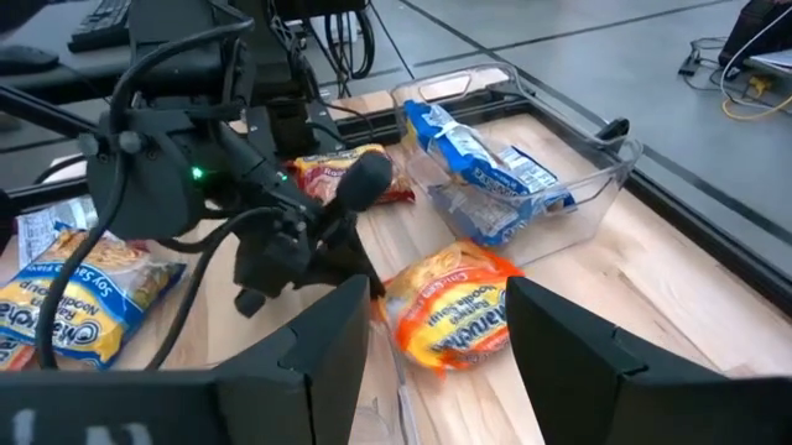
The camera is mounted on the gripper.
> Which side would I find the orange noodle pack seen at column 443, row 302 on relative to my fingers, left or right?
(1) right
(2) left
(1)
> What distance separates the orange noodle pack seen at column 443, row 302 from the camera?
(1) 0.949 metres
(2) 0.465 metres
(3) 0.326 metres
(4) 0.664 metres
(3)
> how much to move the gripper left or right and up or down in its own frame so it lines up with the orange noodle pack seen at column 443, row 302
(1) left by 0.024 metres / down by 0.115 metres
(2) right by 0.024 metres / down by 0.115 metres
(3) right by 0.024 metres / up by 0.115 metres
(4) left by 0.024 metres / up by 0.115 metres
(2)
